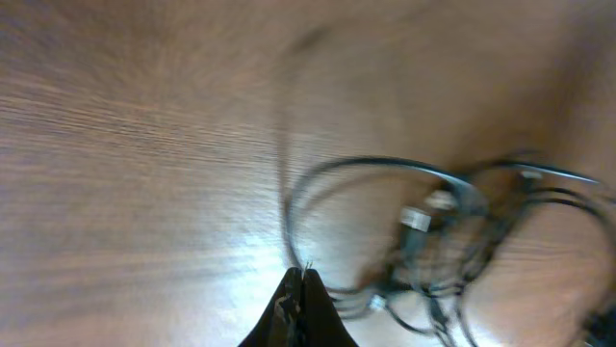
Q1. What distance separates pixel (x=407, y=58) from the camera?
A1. 13.9 centimeters

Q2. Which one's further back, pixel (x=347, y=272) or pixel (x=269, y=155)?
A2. Pixel (x=347, y=272)

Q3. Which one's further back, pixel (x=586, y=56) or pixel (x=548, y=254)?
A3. Pixel (x=548, y=254)

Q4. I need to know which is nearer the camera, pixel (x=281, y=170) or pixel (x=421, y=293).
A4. Pixel (x=281, y=170)

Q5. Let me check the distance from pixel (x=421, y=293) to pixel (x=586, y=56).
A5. 20.3 centimeters

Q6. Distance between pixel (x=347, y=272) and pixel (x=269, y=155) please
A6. 9.7 centimeters

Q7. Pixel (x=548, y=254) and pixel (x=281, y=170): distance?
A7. 38.2 centimeters

